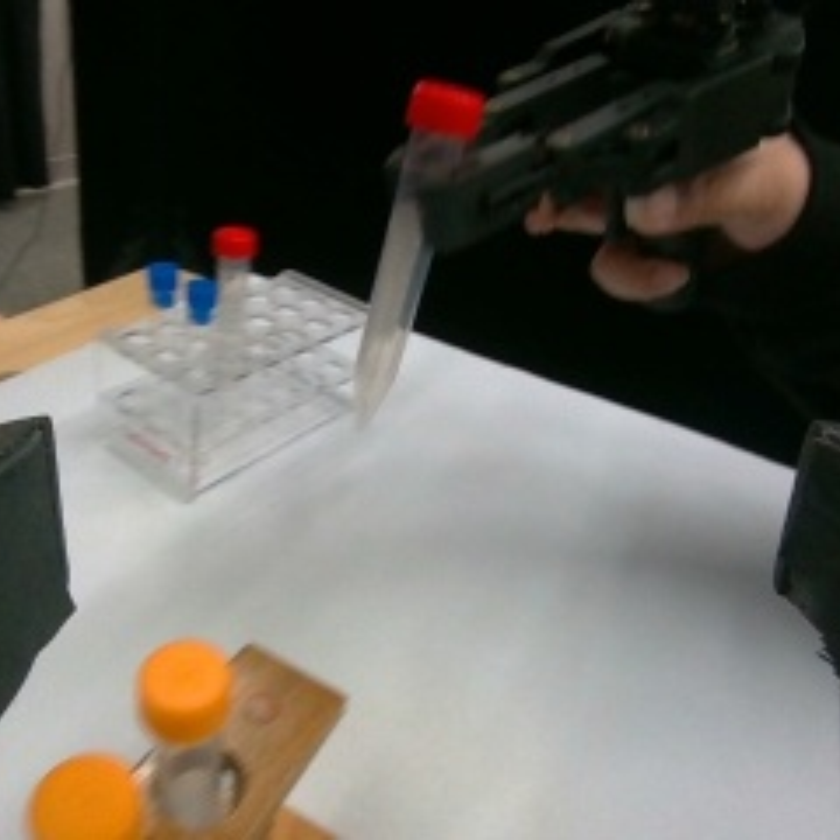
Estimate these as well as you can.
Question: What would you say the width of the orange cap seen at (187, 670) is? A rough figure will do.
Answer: To fit around the orange cap seen at (187, 670), the fingers should spread 2 centimeters.

